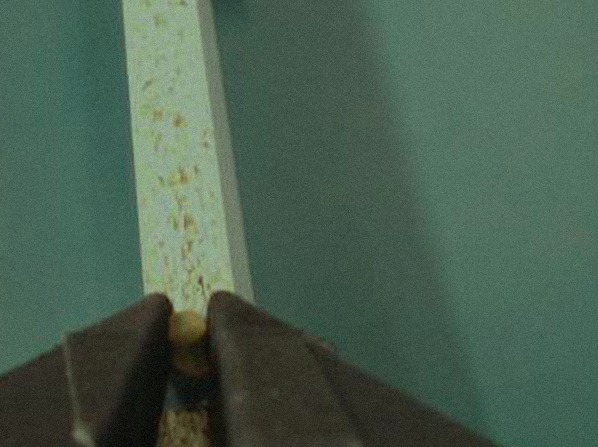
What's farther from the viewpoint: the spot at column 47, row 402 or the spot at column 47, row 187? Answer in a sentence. Comparing how far the spot at column 47, row 402 and the spot at column 47, row 187 are from the camera, the farther is the spot at column 47, row 187.
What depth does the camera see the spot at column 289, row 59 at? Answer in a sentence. In camera coordinates, the spot at column 289, row 59 has a depth of 0.268 metres.
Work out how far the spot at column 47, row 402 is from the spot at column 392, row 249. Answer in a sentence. The vector from the spot at column 47, row 402 to the spot at column 392, row 249 has a length of 0.138 metres.
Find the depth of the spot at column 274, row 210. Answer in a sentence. Along the camera's viewing axis, the spot at column 274, row 210 is 0.243 metres out.
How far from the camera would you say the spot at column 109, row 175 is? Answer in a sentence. Relative to the camera, the spot at column 109, row 175 sits at a depth of 0.253 metres.
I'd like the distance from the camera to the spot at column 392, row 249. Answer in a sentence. Seen from the camera, the spot at column 392, row 249 lies at a depth of 0.235 metres.
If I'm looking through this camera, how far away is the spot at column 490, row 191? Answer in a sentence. The camera sees the spot at column 490, row 191 at a depth of 0.242 metres.
